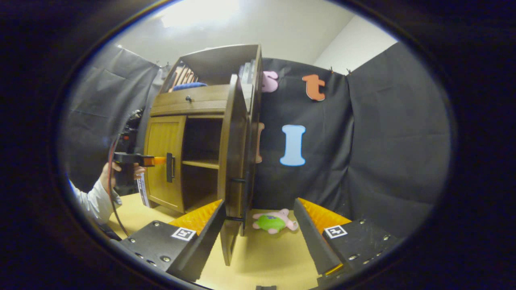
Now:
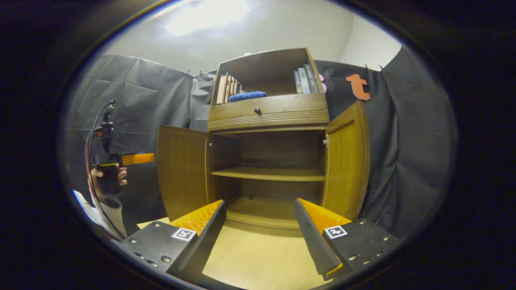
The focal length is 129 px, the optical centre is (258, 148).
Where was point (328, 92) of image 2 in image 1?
[278, 89]
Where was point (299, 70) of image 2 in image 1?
[245, 65]
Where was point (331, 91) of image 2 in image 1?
[282, 89]
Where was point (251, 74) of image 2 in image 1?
[205, 68]
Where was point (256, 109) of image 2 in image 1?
[187, 97]
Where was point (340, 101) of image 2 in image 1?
[289, 99]
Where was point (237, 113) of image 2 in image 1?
[173, 100]
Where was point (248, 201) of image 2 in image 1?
hidden
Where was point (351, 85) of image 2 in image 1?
[306, 85]
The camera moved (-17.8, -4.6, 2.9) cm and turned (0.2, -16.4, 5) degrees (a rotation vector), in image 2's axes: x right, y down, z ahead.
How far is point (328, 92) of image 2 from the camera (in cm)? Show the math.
Same point in image 1: (278, 89)
Lens distortion: too large to triangulate
Estimated depth: about 77.4 cm
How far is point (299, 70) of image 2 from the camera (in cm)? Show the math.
Same point in image 1: (245, 65)
Lens distortion: too large to triangulate
Estimated depth: about 57.5 cm
